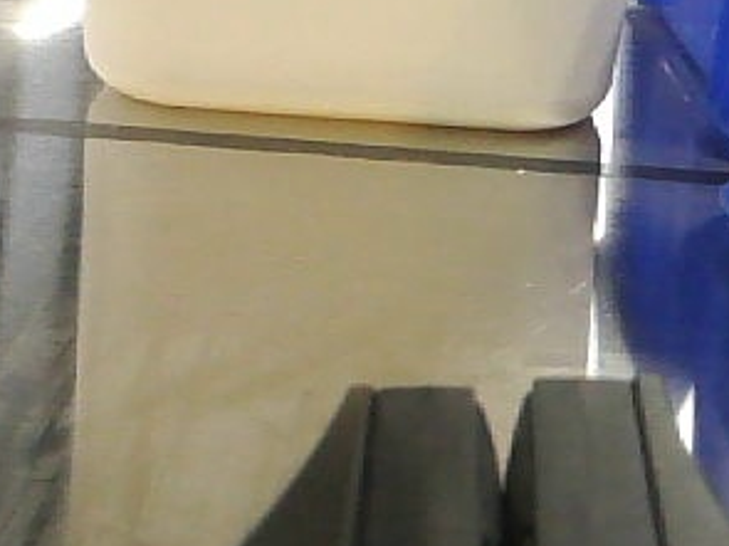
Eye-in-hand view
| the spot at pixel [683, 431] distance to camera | 31 cm |
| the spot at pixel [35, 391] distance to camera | 32 cm |
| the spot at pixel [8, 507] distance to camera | 27 cm |
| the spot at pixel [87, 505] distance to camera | 27 cm |
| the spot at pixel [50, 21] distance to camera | 61 cm |
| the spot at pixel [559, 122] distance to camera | 50 cm |
